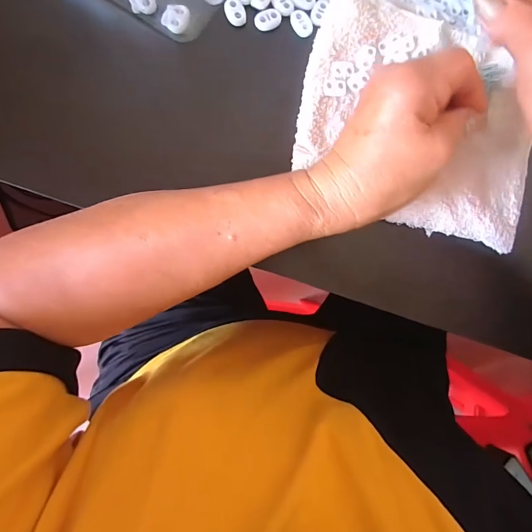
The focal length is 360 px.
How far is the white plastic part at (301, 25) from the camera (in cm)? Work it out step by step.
Edges: (301, 10), (301, 38)
Actual size ≈ 2.3 cm
Size in pixels = 38 − 10 = 28 px
Distance from the camera = focal length × actual size ÷ size in pixels = 360 × 2.3 ÷ 28 = 29.6 cm
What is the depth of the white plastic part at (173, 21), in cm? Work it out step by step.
Edges: (176, 4), (176, 35)
Actual size ≈ 2.4 cm
Size in pixels = 35 − 4 = 31 px
Distance from the camera = focal length × actual size ÷ size in pixels = 360 × 2.4 ÷ 31 = 27.9 cm
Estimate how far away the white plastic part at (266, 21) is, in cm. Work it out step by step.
Edges: (253, 19), (281, 19)
Actual size ≈ 2.3 cm
Size in pixels = 281 − 253 = 28 px
Distance from the camera = focal length × actual size ÷ size in pixels = 360 × 2.3 ÷ 28 = 29.6 cm
